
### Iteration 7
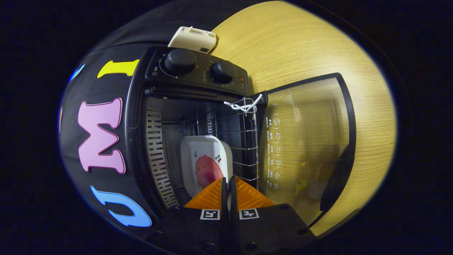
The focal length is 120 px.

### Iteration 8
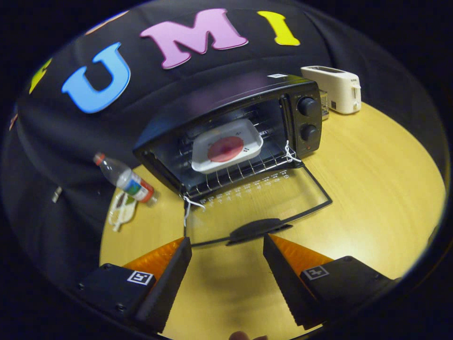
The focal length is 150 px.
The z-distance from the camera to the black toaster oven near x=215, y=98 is 0.231 metres.
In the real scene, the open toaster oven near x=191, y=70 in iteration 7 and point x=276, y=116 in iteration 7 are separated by 0.139 metres, point to point.
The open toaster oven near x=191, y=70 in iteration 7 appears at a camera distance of 0.104 metres.
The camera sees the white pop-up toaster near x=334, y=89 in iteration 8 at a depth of 0.326 metres.
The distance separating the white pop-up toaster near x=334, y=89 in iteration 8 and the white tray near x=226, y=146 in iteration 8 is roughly 0.414 metres.
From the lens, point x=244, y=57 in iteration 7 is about 0.207 metres away.
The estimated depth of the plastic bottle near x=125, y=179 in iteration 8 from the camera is 0.298 metres.
